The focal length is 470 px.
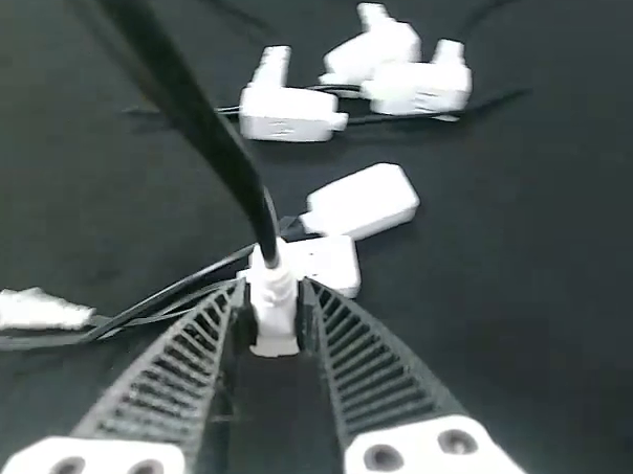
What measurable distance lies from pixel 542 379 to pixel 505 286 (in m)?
0.048

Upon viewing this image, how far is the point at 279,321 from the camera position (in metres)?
0.127

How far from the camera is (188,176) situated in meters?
0.291

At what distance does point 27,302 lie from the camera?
254 millimetres

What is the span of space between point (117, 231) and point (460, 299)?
0.639 ft

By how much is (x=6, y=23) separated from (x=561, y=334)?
1.433 feet

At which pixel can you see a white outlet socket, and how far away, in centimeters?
[331,262], 24.0 centimeters

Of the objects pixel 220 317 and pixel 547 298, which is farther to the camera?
pixel 547 298

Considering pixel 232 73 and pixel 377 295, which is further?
pixel 232 73

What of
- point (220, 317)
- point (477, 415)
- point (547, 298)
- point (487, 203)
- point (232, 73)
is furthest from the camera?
point (232, 73)

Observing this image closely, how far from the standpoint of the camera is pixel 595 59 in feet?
1.047

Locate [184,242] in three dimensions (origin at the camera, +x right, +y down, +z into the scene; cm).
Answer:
(-7.5, 0.3, 27.1)

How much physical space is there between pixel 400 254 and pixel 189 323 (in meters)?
0.170

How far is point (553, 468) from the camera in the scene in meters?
0.213

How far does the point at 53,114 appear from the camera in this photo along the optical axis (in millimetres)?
317

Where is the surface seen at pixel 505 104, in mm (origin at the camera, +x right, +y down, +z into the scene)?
(120, -85, 305)

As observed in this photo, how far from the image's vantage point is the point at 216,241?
27.0 centimetres

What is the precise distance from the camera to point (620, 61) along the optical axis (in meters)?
0.318

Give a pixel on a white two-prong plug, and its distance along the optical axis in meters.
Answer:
(271, 317), 0.126 meters
